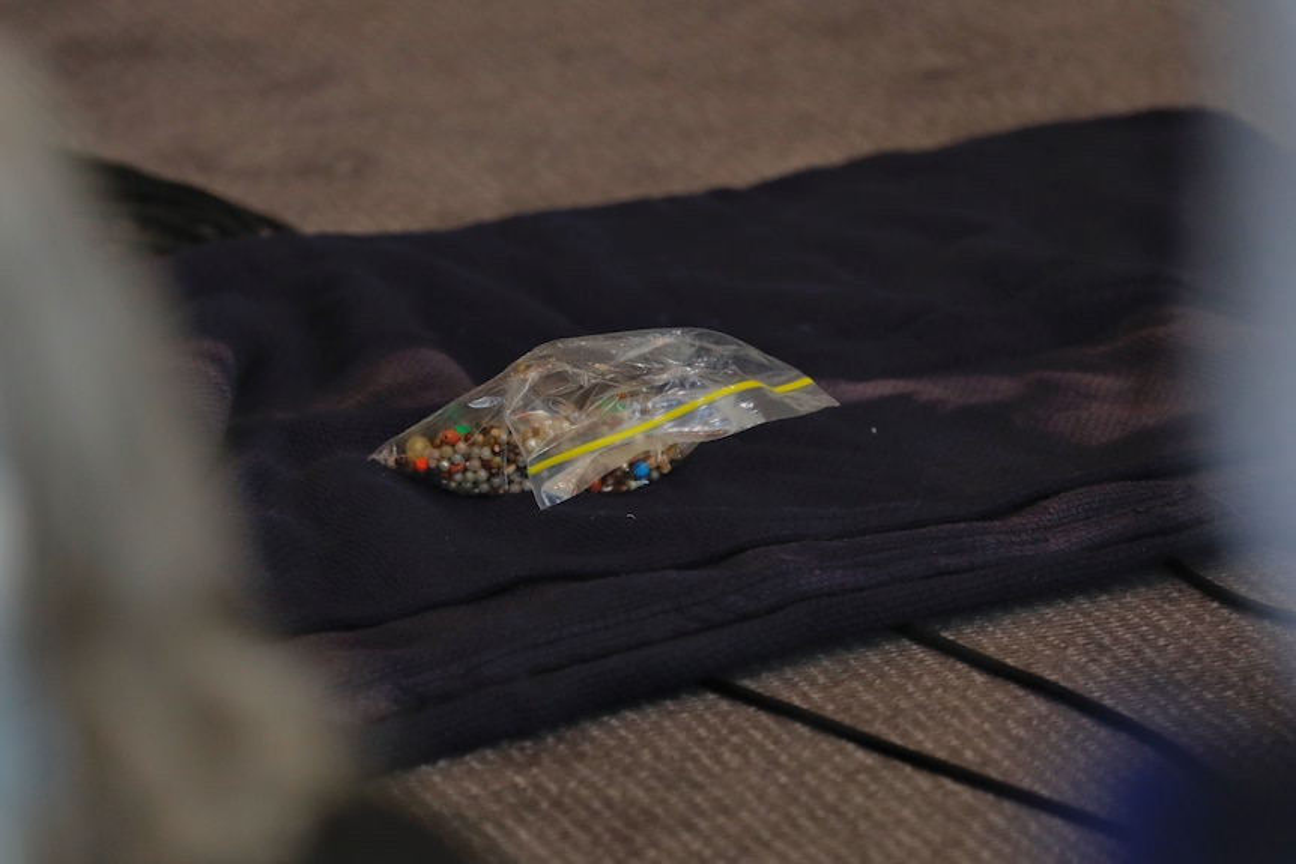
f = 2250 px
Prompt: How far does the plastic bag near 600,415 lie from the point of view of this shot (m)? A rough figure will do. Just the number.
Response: 0.70

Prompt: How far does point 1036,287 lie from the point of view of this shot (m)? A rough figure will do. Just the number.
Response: 0.85

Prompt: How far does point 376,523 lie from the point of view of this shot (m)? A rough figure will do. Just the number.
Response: 0.67

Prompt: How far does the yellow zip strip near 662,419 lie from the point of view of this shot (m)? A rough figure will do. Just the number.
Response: 0.70

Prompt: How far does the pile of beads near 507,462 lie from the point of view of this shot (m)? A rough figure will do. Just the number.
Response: 0.70

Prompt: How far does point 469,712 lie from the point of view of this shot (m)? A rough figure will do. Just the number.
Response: 0.60

